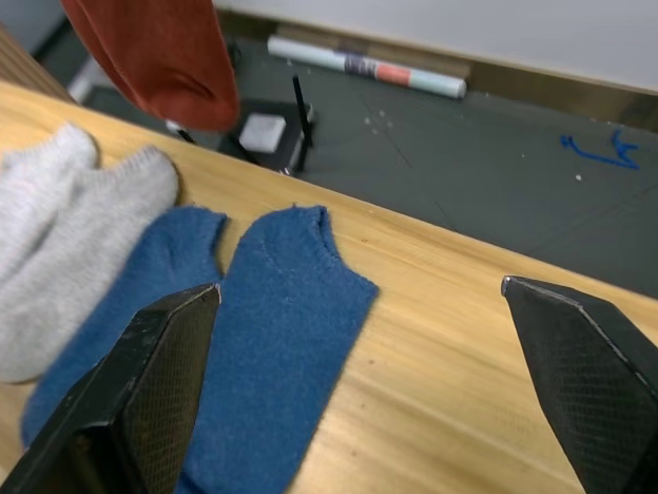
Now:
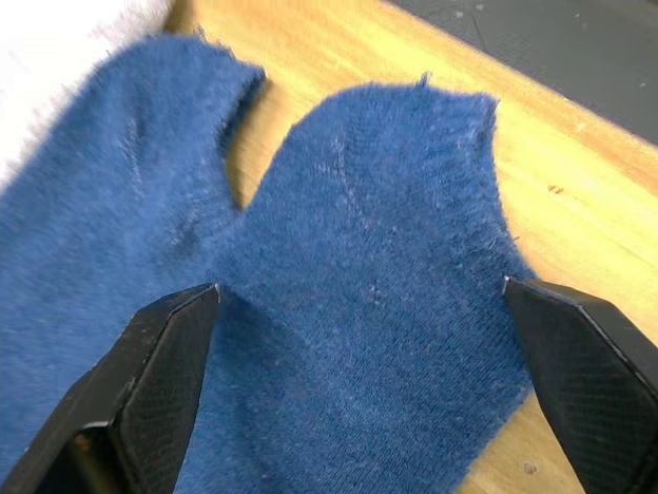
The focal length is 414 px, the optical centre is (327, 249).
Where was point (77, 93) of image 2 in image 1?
[136, 242]
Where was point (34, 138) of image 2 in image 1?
[116, 268]
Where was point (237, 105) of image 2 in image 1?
[216, 232]
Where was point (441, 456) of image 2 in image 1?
[327, 361]
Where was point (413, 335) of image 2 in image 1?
[308, 313]
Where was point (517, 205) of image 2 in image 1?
[347, 250]
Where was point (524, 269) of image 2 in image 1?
[351, 274]
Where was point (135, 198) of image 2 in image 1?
[173, 285]
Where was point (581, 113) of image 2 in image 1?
[370, 205]
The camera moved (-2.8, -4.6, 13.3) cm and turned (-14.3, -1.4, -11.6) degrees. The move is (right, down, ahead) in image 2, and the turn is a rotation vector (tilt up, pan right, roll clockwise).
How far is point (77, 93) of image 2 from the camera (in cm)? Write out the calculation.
Same point in image 1: (136, 242)
Lens distortion: small
With the camera's turn undone = (136, 242) rotated by (14.3, 1.4, 11.6) degrees = (155, 98)
Shift in x = 155 - 77 = 78 px
Pixels from centre = 155 - 327 = -172 px
Depth = (focal length * move right - pixels from centre * move ahead) / shift = (414 * (-2.8) - (-172) * 13.3) / 78 = (-1159.2 - (-2287.6)) / 78 = 1128.4 / 78 = 14.5 cm
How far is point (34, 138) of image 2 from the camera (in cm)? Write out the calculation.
Same point in image 1: (116, 268)
Lens distortion: small
With the camera's turn undone = (116, 268) rotated by (14.3, 1.4, 11.6) degrees = (133, 121)
Shift in x = 133 - 34 = 99 px
Pixels from centre = 133 - 327 = -194 px
Depth = (focal length * move right - pixels from centre * move ahead) / shift = (414 * (-2.8) - (-194) * 13.3) / 99 = (-1159.2 - (-2580.2)) / 99 = 1421 / 99 = 14.4 cm
